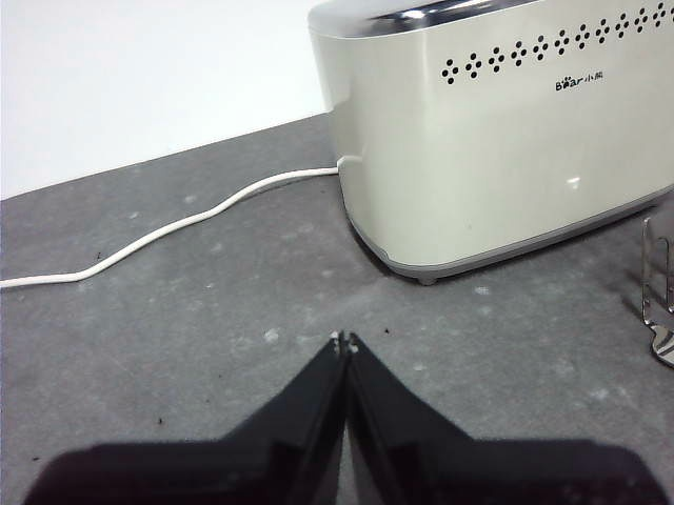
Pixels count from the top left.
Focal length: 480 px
The distance from the toaster at (495, 126) to pixel (404, 311) is 131 mm.
From the viewpoint of this photo, the toaster at (495, 126) is 277 mm away.
In the comparison between pixel (245, 76) and pixel (27, 239), the closer to the camera is pixel (27, 239).
The distance between the camera and pixel (32, 44) comes out to 620 mm.
The depth of pixel (404, 311) is 325 mm.
Of pixel (322, 120) and pixel (557, 365), the one in front from the camera's view is pixel (557, 365).
